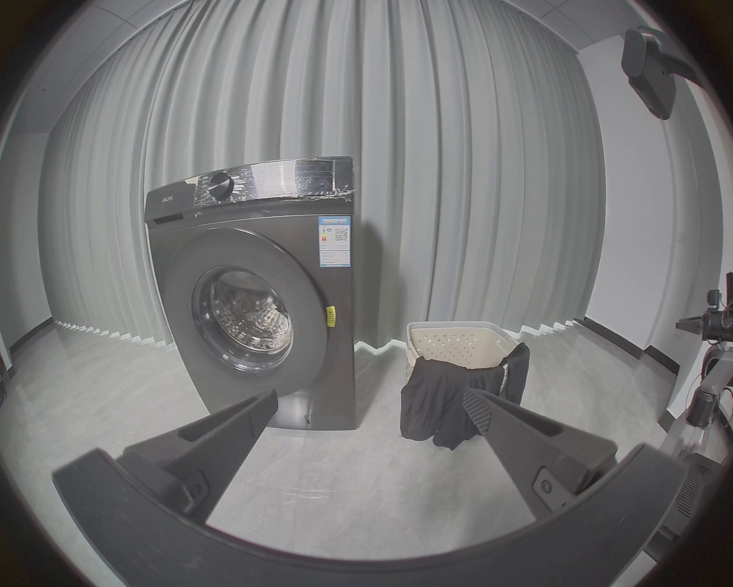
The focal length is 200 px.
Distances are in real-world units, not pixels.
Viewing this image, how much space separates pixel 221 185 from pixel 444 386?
724mm

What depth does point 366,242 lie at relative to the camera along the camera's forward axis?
3.246 feet

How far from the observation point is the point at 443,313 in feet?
3.683

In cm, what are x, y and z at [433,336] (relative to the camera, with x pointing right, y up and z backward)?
(26.1, -16.9, -74.3)

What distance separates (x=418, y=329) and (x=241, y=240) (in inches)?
25.03

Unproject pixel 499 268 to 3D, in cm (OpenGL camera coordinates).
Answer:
(83.0, 15.3, -109.0)

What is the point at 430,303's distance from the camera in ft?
3.802

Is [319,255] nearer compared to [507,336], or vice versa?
[319,255]

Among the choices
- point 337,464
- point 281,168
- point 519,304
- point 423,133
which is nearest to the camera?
point 281,168

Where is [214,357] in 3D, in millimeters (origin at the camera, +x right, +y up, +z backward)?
(-440, -185, -476)

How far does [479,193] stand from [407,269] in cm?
60.5

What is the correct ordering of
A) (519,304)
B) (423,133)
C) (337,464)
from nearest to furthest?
(337,464), (423,133), (519,304)

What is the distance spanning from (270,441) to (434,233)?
3.769ft

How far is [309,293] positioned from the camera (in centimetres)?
41.0

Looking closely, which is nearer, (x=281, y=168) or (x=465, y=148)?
(x=281, y=168)

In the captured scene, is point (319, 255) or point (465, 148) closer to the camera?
point (319, 255)

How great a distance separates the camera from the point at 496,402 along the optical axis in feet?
0.239

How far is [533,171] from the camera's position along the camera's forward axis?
2.976 feet

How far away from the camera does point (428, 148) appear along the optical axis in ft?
2.692

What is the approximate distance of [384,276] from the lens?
0.999 meters

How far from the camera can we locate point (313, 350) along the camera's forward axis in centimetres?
45.6

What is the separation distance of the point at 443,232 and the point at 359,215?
1.489ft

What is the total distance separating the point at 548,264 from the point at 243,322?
70.82 inches
